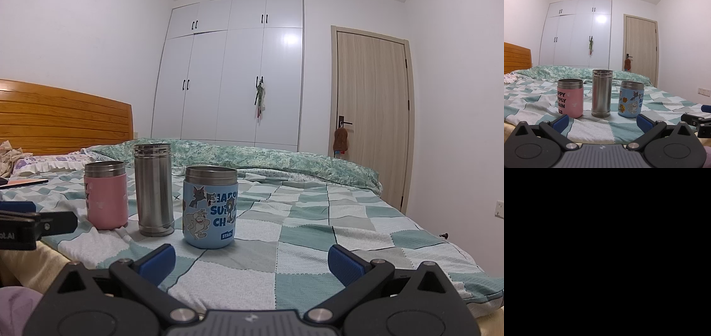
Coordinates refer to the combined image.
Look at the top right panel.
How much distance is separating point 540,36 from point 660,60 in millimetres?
3078

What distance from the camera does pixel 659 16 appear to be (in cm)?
223.4

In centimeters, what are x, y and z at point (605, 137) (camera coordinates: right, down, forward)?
(-0.4, 11.1, 20.3)

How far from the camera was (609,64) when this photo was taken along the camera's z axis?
7.780ft

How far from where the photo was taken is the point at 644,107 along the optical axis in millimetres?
438

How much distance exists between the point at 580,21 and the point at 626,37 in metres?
1.20

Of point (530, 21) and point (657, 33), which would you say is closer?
point (530, 21)

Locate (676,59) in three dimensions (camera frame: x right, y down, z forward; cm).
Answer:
(139.2, -51.0, 176.9)

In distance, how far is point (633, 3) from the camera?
223.7cm

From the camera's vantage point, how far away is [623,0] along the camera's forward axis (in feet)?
7.25

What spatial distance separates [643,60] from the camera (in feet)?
7.93

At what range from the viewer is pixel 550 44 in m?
2.22

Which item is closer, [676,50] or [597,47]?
[676,50]

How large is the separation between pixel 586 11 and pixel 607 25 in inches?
27.23

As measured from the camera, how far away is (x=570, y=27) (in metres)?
2.21

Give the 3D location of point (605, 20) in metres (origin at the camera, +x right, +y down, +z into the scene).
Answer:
(-0.042, -1.532, 2.252)

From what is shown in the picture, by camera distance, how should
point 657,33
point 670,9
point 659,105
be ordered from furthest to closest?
point 657,33 > point 670,9 > point 659,105

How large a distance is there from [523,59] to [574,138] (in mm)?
2126

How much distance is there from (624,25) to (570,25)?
1319 mm

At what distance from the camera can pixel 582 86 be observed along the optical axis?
306 millimetres

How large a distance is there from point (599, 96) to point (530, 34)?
2.40m

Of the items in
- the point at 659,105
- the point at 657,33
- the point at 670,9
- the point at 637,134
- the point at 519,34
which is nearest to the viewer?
the point at 637,134

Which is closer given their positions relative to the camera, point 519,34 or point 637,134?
point 637,134
